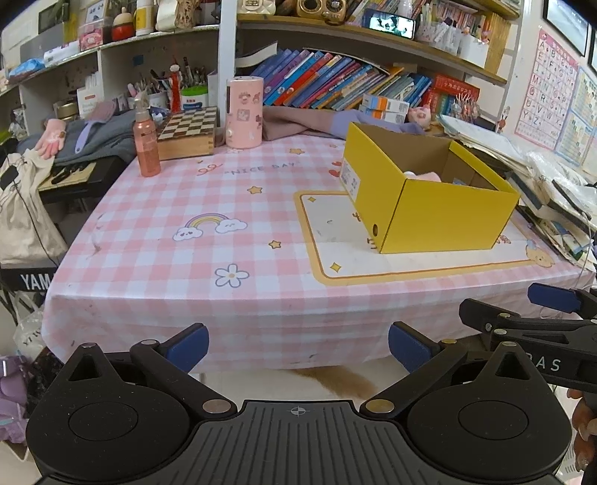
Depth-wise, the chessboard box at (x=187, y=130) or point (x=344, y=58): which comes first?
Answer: the chessboard box at (x=187, y=130)
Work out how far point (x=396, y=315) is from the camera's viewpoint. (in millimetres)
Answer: 343 millimetres
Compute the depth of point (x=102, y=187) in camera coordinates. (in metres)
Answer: 0.456 metres
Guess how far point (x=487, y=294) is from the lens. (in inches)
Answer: 14.2 inches
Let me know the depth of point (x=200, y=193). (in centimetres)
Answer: 43.7 centimetres
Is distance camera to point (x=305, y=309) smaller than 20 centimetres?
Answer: no
